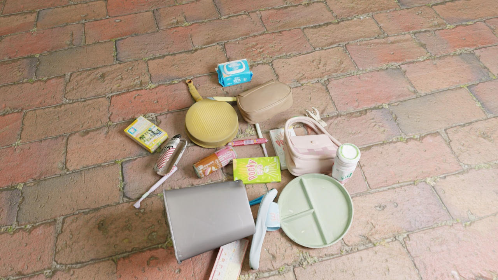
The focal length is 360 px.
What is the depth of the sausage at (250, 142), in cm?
125.6
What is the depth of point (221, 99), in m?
1.315
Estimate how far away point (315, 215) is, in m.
1.077
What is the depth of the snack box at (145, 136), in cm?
129.8
